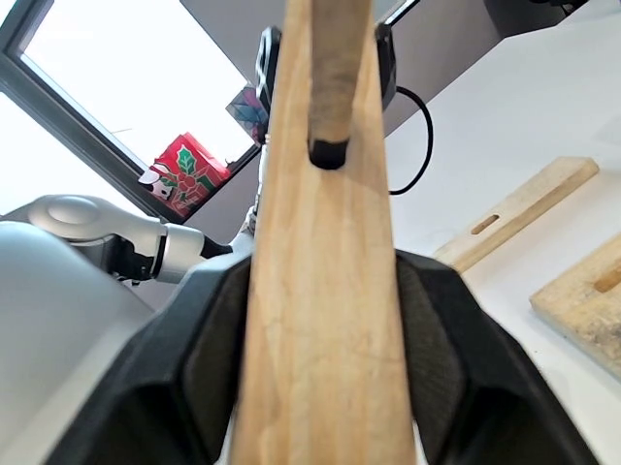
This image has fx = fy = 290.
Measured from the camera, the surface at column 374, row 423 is 6.7 cm away.
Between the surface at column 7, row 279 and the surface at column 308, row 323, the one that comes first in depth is the surface at column 308, row 323.
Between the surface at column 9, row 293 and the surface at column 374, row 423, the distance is 26.3 cm.
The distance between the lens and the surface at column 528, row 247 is 28.1 cm.
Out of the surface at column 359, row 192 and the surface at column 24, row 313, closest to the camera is the surface at column 359, row 192.
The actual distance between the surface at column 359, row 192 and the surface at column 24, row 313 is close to 25.0 cm.
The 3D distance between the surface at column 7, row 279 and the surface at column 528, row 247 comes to 42.8 cm.
